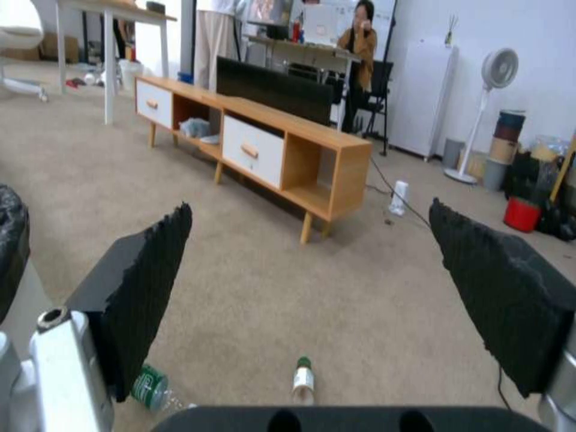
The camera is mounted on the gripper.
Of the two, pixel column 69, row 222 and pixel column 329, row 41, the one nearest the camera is pixel column 69, row 222.
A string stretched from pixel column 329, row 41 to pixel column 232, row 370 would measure 2.48 m.
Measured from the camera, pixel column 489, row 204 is 2.55 m away.
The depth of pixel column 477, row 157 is 3.28 m.
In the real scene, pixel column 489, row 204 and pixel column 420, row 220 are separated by 1.09 m, point to point.
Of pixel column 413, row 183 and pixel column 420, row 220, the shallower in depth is pixel column 420, row 220.
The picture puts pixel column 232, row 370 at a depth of 0.79 m.
